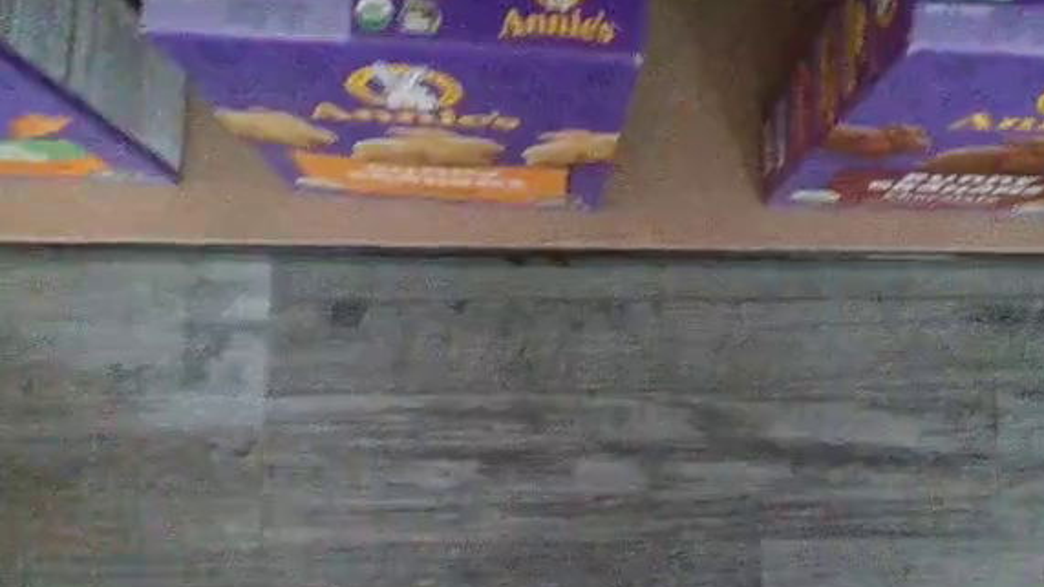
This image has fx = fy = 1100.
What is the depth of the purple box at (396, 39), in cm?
29.6
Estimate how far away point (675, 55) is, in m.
0.514
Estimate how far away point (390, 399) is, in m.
0.555
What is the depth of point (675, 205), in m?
0.507
